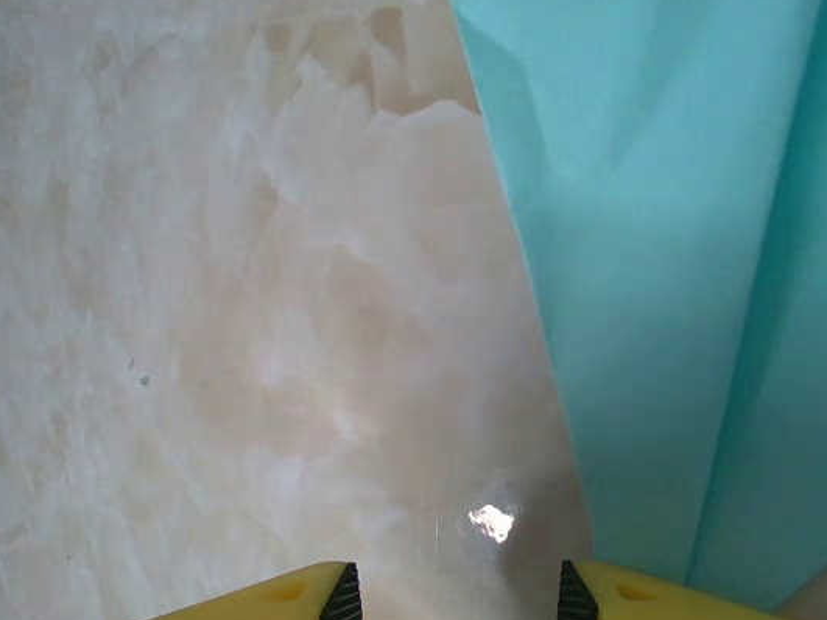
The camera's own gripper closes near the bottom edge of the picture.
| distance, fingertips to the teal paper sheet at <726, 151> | 0.074 m |
